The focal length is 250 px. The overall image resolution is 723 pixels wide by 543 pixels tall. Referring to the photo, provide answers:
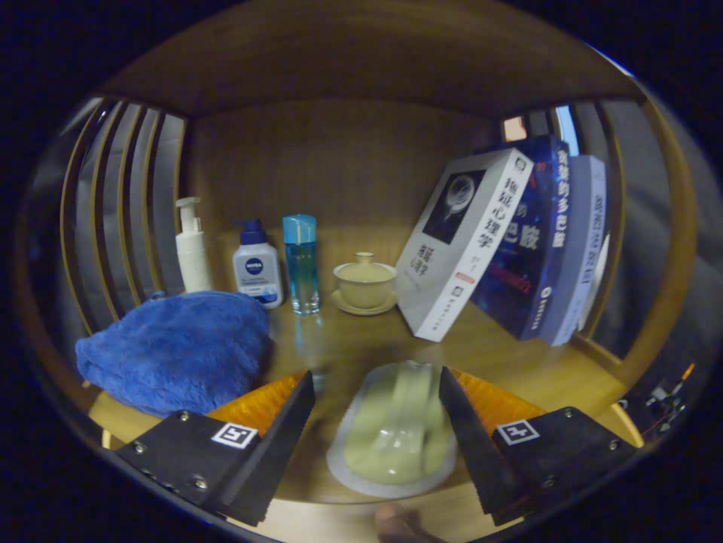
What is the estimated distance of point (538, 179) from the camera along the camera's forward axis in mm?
189

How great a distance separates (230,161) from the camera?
1.005 ft

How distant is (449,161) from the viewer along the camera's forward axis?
0.324m

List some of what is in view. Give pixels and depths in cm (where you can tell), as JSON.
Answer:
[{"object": "clear blue bottle", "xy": [300, 265]}, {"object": "blue cap", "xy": [300, 231], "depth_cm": 26.6}, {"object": "white pump bottle", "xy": [193, 250], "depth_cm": 27.2}, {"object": "saucer", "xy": [367, 311], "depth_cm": 28.2}, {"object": "wooden countertop", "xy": [343, 339], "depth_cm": 24.9}, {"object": "crumpled blue towel", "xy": [178, 350], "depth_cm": 12.6}]

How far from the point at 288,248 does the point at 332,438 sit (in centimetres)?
22.5

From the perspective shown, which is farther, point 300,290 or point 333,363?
point 300,290

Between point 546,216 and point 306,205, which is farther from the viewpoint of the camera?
point 306,205

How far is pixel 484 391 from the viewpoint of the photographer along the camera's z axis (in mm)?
101

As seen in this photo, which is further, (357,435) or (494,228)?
(494,228)

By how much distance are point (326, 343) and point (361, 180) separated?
0.259m

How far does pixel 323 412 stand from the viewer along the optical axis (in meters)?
0.152

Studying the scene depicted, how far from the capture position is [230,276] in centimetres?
36.5

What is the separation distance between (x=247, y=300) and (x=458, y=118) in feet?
1.402

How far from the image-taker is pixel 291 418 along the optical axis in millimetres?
93

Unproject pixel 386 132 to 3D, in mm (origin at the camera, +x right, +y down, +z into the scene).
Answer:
(34, -241, 315)

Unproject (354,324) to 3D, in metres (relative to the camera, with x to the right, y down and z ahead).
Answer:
(-0.009, 0.070, 0.279)

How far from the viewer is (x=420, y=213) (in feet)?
1.197

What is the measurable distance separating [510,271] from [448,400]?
0.207 m
